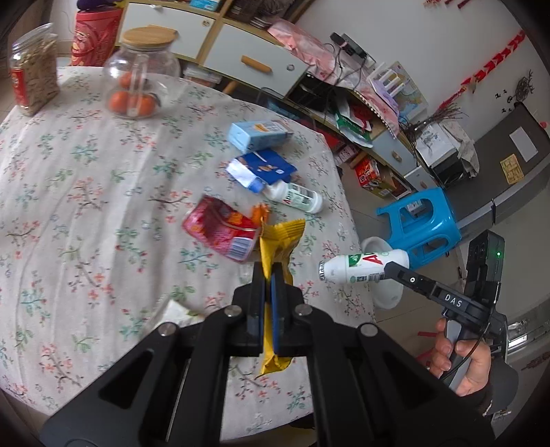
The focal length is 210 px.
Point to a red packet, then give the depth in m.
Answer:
[220,232], 0.230 m

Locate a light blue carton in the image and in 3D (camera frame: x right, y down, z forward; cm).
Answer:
(257, 136), at (-2.7, -13.8, 31.3)

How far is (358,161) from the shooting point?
1211 millimetres

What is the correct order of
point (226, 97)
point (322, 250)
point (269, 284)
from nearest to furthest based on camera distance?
point (269, 284) < point (322, 250) < point (226, 97)

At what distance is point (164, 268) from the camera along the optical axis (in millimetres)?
204

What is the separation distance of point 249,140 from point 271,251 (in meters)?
0.243

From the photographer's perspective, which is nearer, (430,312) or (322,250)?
(322,250)

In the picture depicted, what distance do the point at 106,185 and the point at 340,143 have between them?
1218 mm

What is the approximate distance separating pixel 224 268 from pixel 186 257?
4.8 centimetres

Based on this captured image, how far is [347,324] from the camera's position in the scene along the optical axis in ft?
1.015

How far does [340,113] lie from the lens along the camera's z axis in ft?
3.053

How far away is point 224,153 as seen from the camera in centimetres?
32.0

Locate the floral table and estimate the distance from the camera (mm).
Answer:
(86, 192), 172 mm

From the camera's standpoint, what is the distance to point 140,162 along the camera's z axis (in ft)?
0.747

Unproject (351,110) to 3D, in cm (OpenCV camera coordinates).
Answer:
(40.9, -58.6, 94.5)

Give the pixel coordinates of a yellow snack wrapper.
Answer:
(279,241)

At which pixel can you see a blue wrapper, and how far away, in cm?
(265, 168), 31.5 cm

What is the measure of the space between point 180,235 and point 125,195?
8.4 cm

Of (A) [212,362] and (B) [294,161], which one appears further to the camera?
(B) [294,161]

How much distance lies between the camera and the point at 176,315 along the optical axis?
0.606 feet

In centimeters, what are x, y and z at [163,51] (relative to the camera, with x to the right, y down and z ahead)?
(-15.2, -23.8, 18.8)

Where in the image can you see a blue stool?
(419,223)

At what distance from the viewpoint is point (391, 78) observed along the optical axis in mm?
842
